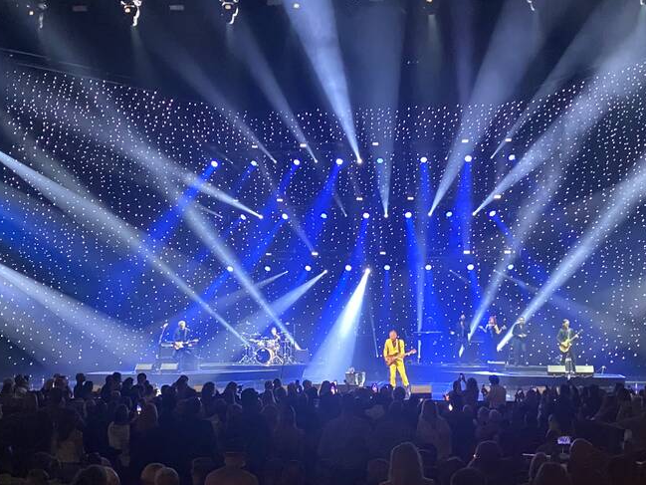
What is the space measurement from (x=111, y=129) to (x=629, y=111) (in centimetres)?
1087

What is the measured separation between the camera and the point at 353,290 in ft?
91.9

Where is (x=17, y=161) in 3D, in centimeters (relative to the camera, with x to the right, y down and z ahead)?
(-614, -163, 1890)

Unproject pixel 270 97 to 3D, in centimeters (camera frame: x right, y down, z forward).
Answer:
(-97, -270, 1722)

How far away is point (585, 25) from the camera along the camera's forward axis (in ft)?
46.5

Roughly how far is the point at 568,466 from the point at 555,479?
3.43 feet

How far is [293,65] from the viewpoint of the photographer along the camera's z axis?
1610 cm

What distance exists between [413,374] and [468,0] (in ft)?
44.0

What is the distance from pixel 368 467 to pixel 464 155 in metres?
16.5

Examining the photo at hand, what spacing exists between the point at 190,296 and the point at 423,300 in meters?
6.99

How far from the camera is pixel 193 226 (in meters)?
24.0

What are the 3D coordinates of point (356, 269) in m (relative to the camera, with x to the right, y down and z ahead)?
(1.02, 0.80, 27.71)

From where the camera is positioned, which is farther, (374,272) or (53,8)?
(374,272)

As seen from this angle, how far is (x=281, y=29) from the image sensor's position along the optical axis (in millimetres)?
15037

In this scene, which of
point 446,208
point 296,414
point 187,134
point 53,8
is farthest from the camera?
point 446,208

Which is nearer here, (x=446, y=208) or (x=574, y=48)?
(x=574, y=48)

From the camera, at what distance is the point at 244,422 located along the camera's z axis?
28.3ft

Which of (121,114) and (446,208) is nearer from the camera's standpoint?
(121,114)

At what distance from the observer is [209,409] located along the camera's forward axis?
9.99 meters

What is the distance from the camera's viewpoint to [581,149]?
1904 centimetres

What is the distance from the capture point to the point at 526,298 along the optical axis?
23.8 meters

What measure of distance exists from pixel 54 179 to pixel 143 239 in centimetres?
307

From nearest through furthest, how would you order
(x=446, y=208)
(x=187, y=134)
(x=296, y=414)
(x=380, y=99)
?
(x=296, y=414), (x=380, y=99), (x=187, y=134), (x=446, y=208)
